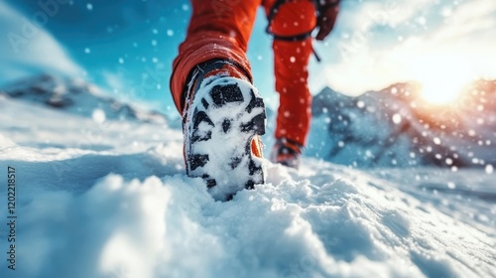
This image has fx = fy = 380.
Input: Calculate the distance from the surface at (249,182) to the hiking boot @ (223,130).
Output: Roughly 9.1 centimeters.
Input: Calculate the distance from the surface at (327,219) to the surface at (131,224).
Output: Roughly 24.3 centimeters.
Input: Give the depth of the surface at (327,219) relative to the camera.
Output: Roughly 48.9 centimeters.
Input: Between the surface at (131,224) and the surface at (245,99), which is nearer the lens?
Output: The surface at (131,224).
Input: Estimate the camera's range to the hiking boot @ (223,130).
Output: Roughly 58.3 centimeters.
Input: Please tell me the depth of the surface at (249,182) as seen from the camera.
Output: Roughly 59.8 centimeters.
